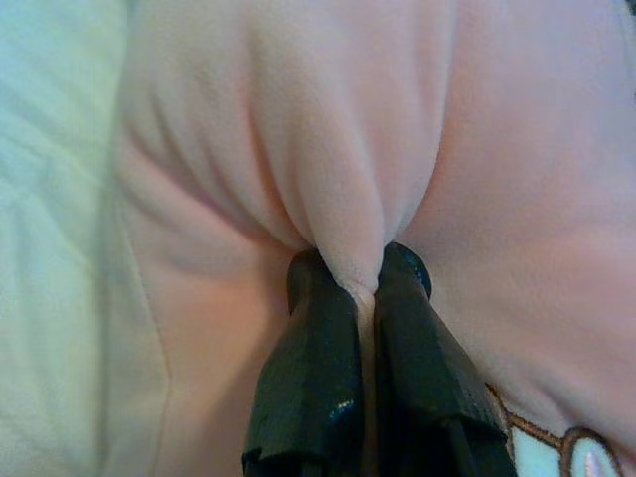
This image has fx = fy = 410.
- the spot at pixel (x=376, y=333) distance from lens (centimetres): 7.5
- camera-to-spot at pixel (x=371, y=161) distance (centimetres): 8.4
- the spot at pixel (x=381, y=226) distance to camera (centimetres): 8.4
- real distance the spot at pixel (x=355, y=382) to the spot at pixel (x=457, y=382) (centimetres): 1.6
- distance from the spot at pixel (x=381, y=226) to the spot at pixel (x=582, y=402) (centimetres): 6.4
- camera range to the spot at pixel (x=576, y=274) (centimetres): 10.3
